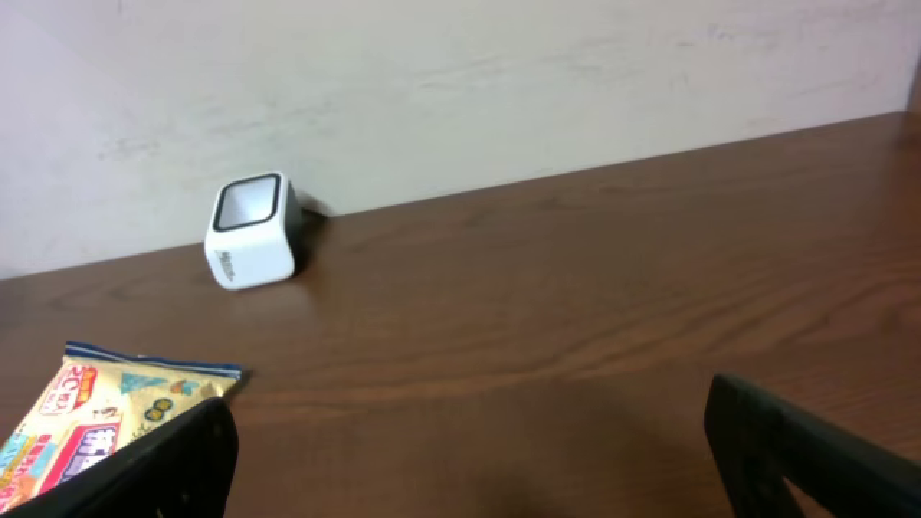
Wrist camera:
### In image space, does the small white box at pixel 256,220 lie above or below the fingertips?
above

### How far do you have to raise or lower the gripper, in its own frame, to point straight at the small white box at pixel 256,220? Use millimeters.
94 mm down

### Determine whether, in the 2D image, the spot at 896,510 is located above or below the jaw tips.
below

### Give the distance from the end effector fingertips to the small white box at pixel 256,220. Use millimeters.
about 442 mm

